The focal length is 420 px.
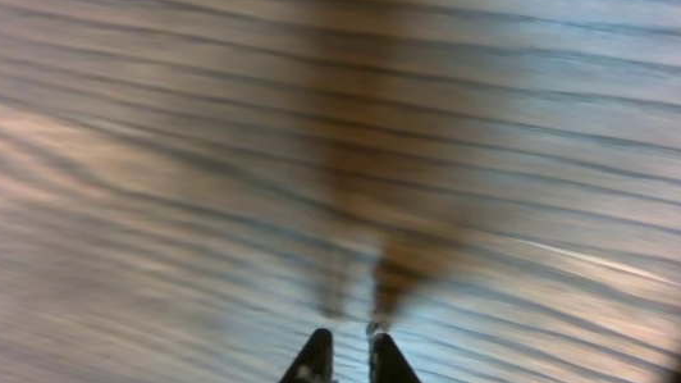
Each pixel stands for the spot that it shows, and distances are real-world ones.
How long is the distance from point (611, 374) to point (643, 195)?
0.05 meters

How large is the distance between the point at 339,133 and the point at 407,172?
1.6 centimetres

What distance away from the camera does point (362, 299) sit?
0.10 metres

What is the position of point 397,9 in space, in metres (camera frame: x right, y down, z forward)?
(0.011, -0.034, 0.078)

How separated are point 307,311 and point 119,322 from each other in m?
0.05

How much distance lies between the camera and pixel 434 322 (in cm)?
10.0

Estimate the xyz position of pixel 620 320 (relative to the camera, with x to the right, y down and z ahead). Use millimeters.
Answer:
(65, 30, 93)

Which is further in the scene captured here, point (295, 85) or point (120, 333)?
point (120, 333)

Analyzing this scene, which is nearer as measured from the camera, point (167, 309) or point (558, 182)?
point (558, 182)

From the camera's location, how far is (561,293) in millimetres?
93

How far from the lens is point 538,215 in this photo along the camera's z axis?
87mm

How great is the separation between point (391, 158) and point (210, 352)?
0.07m

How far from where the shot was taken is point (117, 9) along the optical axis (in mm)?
86

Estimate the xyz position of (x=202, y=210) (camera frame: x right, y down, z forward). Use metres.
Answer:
(-0.032, 0.005, 0.099)

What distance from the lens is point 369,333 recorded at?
0.341 feet

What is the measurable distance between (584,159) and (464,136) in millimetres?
25

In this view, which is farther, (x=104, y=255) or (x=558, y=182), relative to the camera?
(x=104, y=255)

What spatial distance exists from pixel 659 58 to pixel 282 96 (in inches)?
2.82

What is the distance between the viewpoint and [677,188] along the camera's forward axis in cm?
8.1

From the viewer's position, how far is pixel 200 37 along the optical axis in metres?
0.09

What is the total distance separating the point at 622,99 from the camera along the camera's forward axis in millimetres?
77
